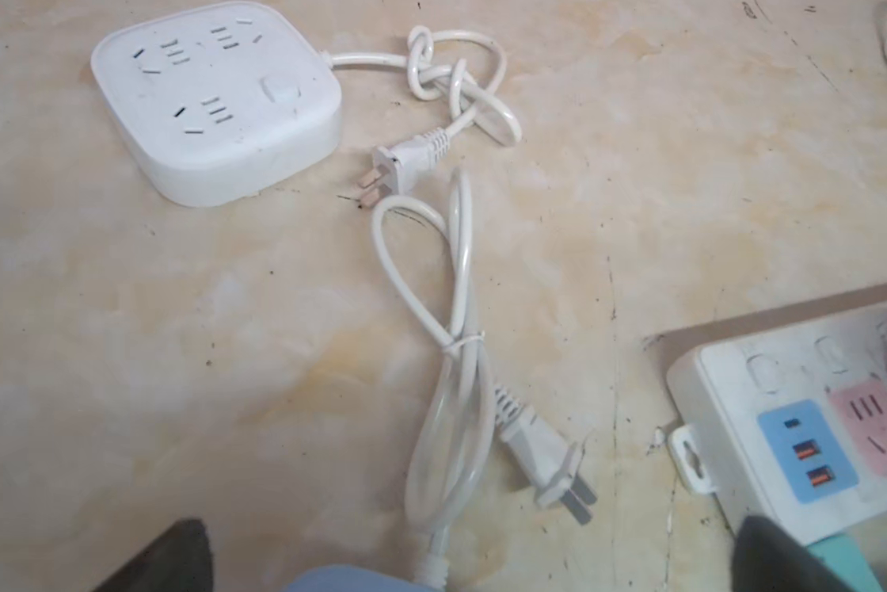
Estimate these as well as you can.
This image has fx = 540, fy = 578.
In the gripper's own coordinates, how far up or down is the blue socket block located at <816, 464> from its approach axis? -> down by 8.6 cm
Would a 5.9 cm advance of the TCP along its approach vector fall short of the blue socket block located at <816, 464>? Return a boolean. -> true
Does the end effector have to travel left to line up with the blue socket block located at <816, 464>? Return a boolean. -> false
